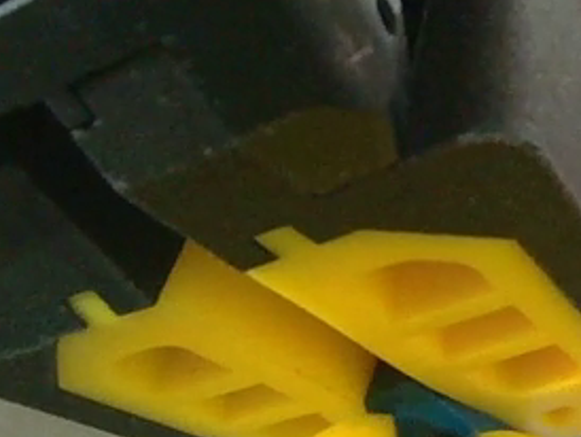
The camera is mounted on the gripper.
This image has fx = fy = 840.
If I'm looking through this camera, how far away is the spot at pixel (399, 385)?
9.0 centimeters
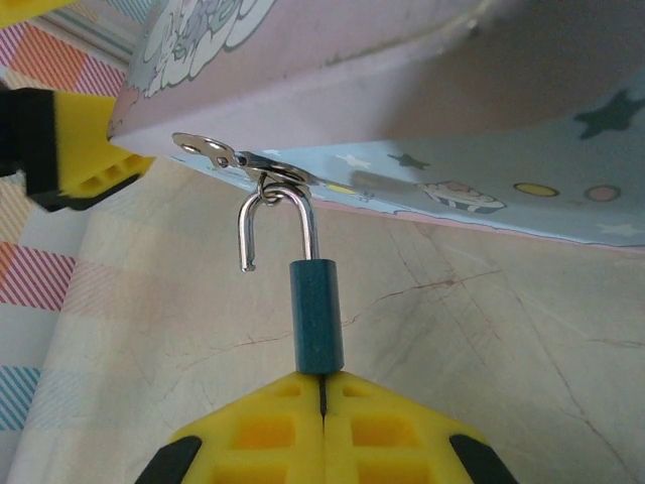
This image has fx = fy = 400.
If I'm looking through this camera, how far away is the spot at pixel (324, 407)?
7.3 centimeters
